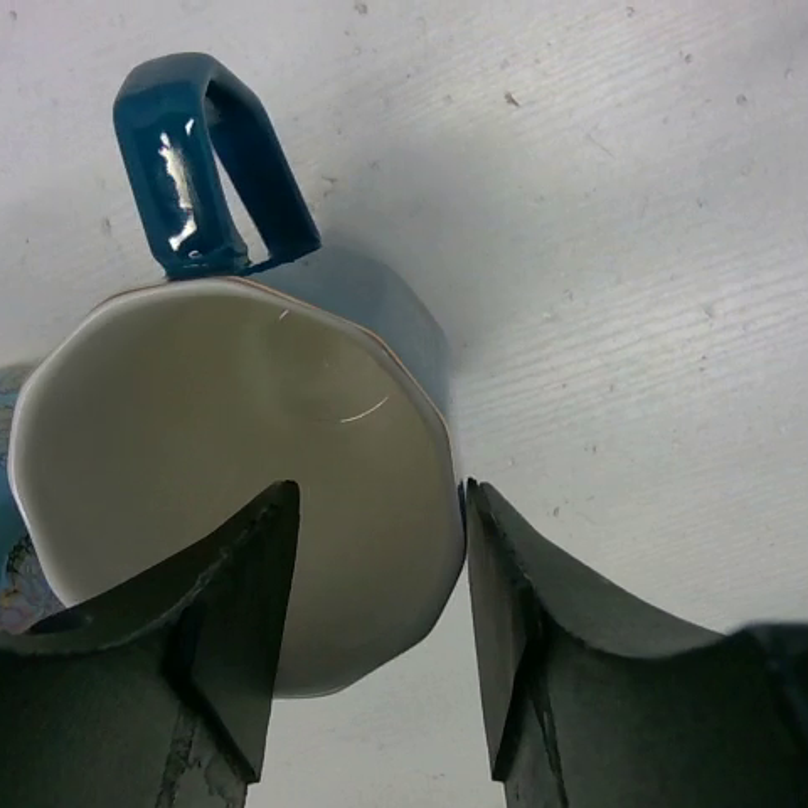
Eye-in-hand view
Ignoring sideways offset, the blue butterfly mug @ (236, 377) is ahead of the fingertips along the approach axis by 5.4 cm.
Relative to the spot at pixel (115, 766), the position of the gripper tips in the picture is higher.
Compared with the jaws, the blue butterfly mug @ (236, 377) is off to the left.
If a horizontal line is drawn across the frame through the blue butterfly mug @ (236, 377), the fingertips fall below it.
